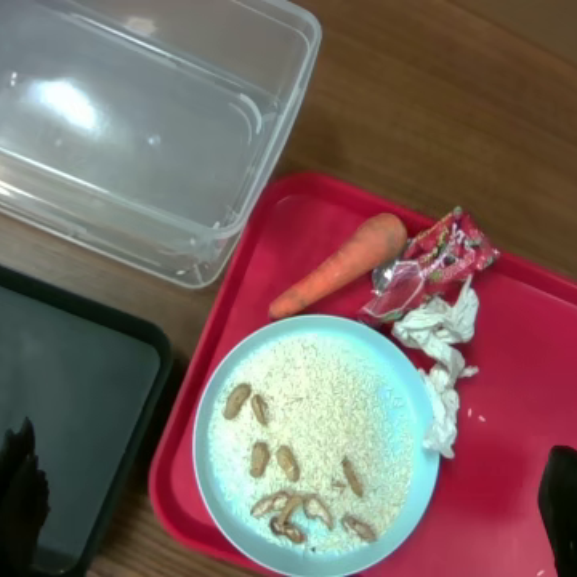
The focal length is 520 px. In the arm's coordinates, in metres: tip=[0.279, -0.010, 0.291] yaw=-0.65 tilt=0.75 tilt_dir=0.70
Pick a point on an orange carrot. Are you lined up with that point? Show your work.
Orange carrot: at (375, 242)
Where the gripper would land if lowered straight down: (208, 443)
Error right in the picture ≈ 0.122 m
Error up in the picture ≈ 0.154 m
Picture right, in the arm's axes = (cos(yaw), sin(yaw)) = (cos(-0.65), sin(-0.65)) = (0.796, -0.605)
Picture up, in the arm's axes = (-sin(yaw), cos(yaw)) = (0.605, 0.796)
Move = error right × picture right + error up × picture up = 0.122 × (0.796, -0.605) + 0.154 × (0.605, 0.796) = (0.190, 0.049) m
New position = tip + move = (0.279, -0.010) + (0.190, 0.049) = (0.469, 0.039) m
Length of the move = √(0.190² + 0.049²) = 0.196 m
Lined up (within 0.02 m)? 0.196 ≥ 0.02, so no
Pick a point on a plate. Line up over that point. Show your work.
Plate: at (335, 327)
Where the gripper would land if lowered straight down: (208, 443)
Error right in the picture ≈ 0.092 m
Error up in the picture ≈ 0.087 m
Picture right, in the arm's axes = (cos(yaw), sin(yaw)) = (cos(-0.65), sin(-0.65)) = (0.796, -0.605)
Picture up, in the arm's axes = (-sin(yaw), cos(yaw)) = (0.605, 0.796)
Move = error right × picture right + error up × picture up = 0.092 × (0.796, -0.605) + 0.087 × (0.605, 0.796) = (0.126, 0.014) m
New position = tip + move = (0.279, -0.010) + (0.126, 0.014) = (0.405, 0.004) m
Length of the move = √(0.126² + 0.014²) = 0.127 m
Lined up before the move (within 0.02 m)? 0.127 ≥ 0.02, so no
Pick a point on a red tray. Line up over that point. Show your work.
Red tray: at (571, 353)
Where the gripper would land if lowered straight down: (208, 443)
Error right in the picture ≈ 0.315 m
Error up in the picture ≈ 0.078 m
Picture right, in the arm's axes = (cos(yaw), sin(yaw)) = (cos(-0.65), sin(-0.65)) = (0.796, -0.605)
Picture up, in the arm's axes = (-sin(yaw), cos(yaw)) = (0.605, 0.796)
Move = error right × picture right + error up × picture up = 0.315 × (0.796, -0.605) + 0.078 × (0.605, 0.796) = (0.298, -0.128) m
New position = tip + move = (0.279, -0.010) + (0.298, -0.128) = (0.577, -0.138) m
Length of the move = √(0.298² + (-0.128)²) = 0.324 m
Lined up before the move (within 0.02 m)? 0.324 ≥ 0.02, so no
